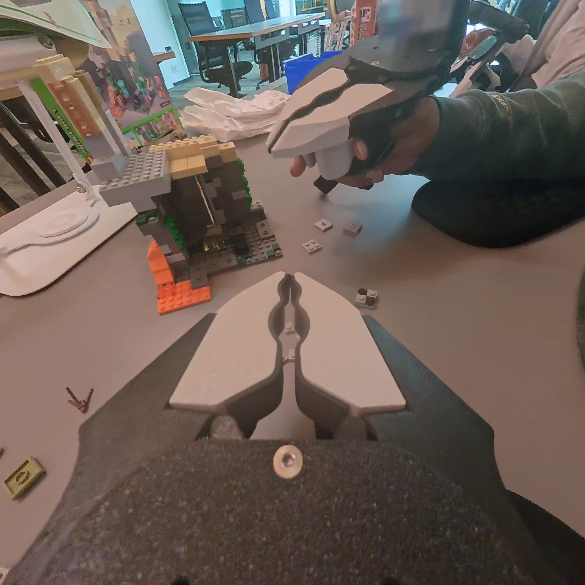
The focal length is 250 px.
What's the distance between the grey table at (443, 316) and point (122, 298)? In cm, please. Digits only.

29.6

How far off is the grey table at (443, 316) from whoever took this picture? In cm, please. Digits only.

19.9

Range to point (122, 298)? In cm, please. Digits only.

24.4

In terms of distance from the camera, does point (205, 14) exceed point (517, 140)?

Yes

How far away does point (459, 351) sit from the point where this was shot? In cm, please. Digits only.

17.9

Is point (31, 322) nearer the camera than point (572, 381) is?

No

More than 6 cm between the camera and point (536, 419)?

Yes

